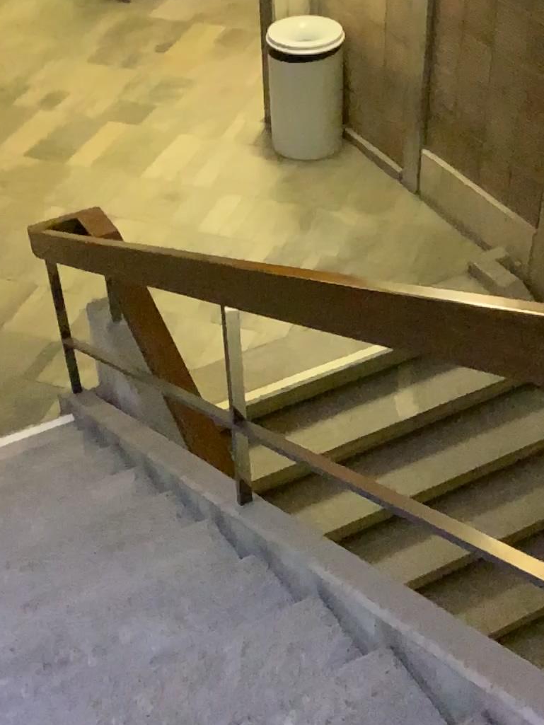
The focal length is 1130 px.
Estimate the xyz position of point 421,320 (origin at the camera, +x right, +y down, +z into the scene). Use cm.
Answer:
(25, -7, 189)

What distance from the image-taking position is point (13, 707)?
2.66 meters

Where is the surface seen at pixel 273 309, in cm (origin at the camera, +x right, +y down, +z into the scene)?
(0, -11, 240)

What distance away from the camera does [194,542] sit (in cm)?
330

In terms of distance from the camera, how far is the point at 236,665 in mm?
2593

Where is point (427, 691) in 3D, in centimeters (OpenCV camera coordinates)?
(31, 66, 223)

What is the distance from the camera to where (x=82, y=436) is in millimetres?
4654

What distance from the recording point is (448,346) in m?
1.81

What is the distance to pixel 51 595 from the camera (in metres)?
3.21

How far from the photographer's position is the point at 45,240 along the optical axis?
383cm

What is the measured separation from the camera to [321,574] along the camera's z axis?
2.70 meters

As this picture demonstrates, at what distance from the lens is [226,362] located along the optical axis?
9.50 feet
